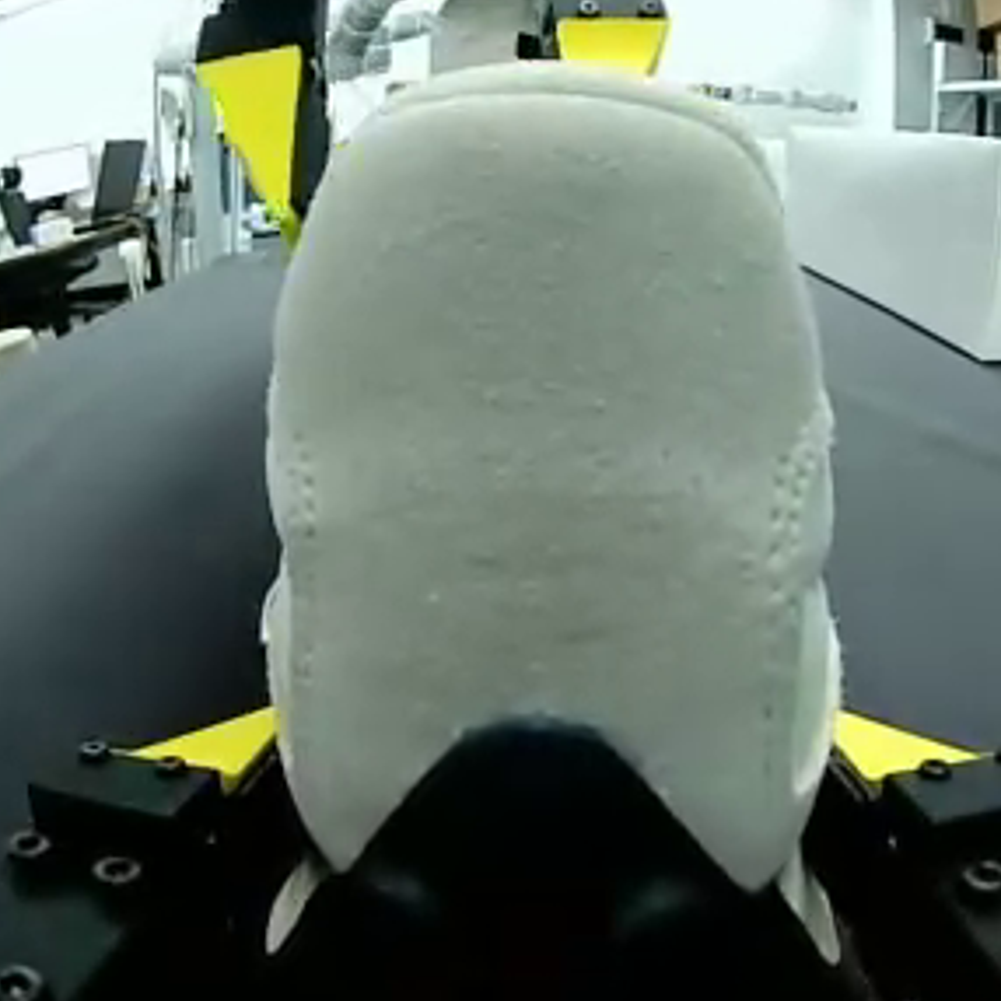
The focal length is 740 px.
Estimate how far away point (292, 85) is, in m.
0.13
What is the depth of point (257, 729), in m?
0.10
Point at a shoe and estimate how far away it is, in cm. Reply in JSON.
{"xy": [558, 390], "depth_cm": 6.8}
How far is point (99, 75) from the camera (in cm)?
392.9
